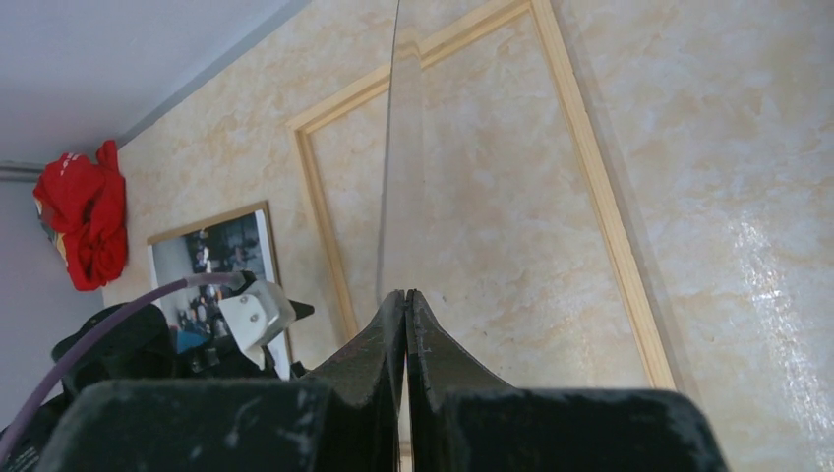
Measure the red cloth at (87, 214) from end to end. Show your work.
True size: about 23.9 cm
Opposite edges: (69, 153), (108, 280)
Apparent size = sqrt((108 - 69)^2 + (280 - 153)^2) = 133 px
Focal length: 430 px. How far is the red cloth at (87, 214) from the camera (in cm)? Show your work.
Depth = focal length * true size / apparent size = 430 * 23.9 / 133 = 77.3 cm
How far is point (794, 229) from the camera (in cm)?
31.4
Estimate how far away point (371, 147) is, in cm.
49.8
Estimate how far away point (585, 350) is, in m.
0.389
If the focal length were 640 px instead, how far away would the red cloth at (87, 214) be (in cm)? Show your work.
Depth = focal length * true size / apparent size = 640 * 23.9 / 133 = 115.0 cm
